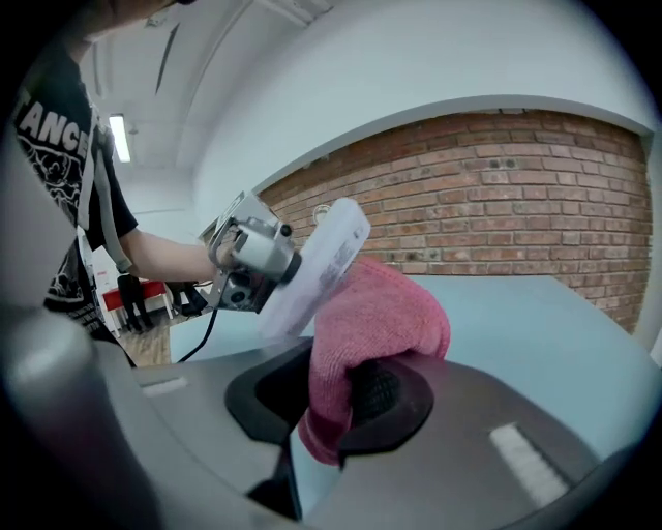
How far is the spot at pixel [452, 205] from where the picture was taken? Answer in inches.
About 20.4 inches
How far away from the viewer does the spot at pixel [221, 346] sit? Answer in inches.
About 12.2 inches
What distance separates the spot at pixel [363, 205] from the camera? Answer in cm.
About 74.5 centimetres
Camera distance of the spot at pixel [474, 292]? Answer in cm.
About 38.8 centimetres
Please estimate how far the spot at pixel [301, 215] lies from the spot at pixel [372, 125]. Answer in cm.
About 66.9 centimetres
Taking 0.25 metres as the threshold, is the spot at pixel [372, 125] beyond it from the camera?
Yes
